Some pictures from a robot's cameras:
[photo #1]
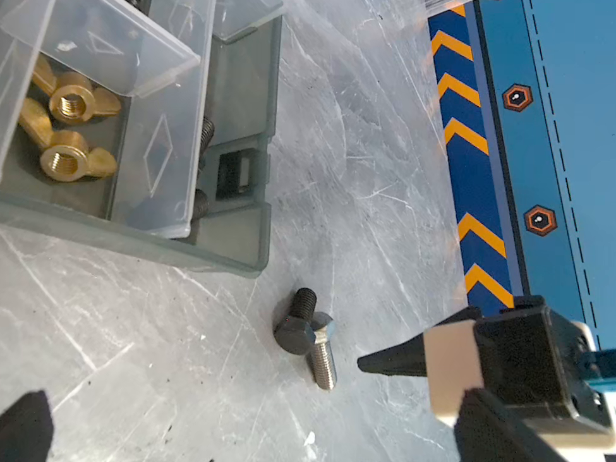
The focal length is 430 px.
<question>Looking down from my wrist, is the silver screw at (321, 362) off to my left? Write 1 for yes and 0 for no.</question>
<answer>0</answer>
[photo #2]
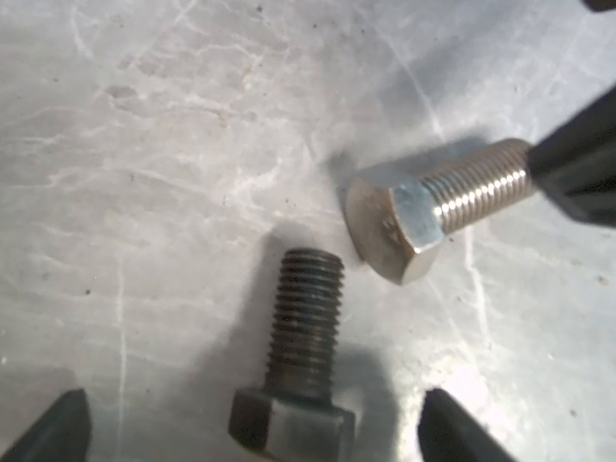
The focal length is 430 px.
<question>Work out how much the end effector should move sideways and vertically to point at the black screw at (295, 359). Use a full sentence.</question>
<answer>The lateral and vertical move bringing the gripper in line with the black screw at (295, 359) is 0.9 centimetres right and 1.4 centimetres up.</answer>
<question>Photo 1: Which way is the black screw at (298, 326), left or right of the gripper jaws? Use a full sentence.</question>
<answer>Measured against the claw, the black screw at (298, 326) lies right.</answer>
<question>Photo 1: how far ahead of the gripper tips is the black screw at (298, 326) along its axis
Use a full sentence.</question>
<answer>The forward distance from the fingertips along the gripper's axis to the black screw at (298, 326) is 14.4 centimetres.</answer>
